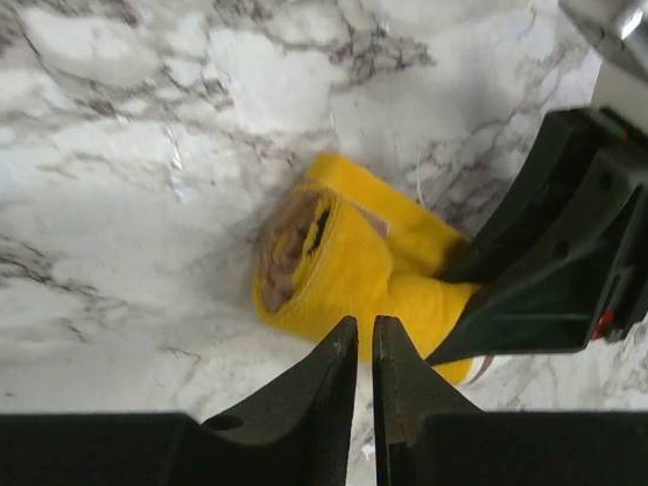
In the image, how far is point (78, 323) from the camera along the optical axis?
0.18 meters

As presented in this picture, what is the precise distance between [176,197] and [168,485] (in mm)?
177

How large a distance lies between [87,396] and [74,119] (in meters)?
0.10

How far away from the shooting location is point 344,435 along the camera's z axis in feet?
0.36

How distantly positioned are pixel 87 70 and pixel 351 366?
137 mm

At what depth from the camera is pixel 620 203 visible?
17.8cm

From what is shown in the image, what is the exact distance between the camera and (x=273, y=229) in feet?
0.70

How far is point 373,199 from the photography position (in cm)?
22.7

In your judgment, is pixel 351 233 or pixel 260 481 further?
pixel 351 233

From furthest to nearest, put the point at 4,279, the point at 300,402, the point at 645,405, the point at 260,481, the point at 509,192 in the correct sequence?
the point at 645,405 → the point at 509,192 → the point at 4,279 → the point at 300,402 → the point at 260,481

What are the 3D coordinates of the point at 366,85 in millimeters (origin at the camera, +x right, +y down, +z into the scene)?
(21, -76, 248)

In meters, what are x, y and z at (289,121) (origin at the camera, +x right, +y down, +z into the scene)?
(-0.014, -0.053, 0.226)

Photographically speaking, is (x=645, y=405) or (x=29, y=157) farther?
(x=645, y=405)

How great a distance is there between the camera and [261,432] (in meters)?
0.07

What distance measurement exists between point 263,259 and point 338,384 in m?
0.12

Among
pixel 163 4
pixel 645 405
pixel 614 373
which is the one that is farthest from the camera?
pixel 645 405

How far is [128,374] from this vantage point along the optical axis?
19.4 cm

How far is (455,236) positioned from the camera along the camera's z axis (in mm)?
247

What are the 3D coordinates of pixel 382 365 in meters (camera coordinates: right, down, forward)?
(0.012, 0.025, 0.101)

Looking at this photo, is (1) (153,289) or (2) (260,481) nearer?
(2) (260,481)

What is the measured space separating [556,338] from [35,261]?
21.6 centimetres

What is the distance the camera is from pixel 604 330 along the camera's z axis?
0.22 meters

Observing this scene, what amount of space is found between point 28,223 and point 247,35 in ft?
0.35
